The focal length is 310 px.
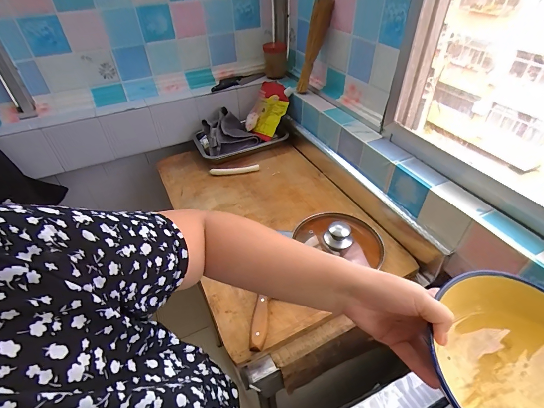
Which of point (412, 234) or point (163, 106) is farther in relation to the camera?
point (163, 106)

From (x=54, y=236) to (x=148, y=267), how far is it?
84mm

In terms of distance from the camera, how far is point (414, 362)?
11.90 inches

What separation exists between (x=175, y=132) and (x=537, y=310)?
0.988 metres

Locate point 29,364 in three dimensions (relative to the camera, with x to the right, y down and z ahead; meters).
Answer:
(-0.138, 0.091, 0.173)

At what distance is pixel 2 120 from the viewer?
0.905 metres

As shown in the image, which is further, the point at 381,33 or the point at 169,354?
the point at 381,33

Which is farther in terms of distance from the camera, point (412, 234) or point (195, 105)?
point (195, 105)

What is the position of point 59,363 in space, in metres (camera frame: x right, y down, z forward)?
(-0.130, 0.098, 0.187)

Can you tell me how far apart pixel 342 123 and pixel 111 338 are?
743 millimetres

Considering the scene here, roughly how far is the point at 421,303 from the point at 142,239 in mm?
269

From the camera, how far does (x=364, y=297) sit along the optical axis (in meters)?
0.310

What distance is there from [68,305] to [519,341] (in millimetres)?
420

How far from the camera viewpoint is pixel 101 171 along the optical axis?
1003 mm

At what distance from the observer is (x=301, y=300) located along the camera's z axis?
34.2 centimetres

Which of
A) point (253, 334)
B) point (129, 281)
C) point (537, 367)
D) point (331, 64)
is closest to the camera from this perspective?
point (129, 281)

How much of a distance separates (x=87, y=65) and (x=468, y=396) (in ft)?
3.806

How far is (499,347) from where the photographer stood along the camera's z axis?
0.323 meters

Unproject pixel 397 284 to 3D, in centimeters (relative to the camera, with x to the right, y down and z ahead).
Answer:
(12.3, 7.9, 29.9)

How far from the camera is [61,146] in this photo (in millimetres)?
927

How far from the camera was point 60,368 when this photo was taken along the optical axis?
7.34 inches

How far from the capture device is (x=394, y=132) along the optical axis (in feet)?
2.367

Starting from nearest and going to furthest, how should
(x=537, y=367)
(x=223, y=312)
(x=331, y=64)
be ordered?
(x=537, y=367) < (x=223, y=312) < (x=331, y=64)
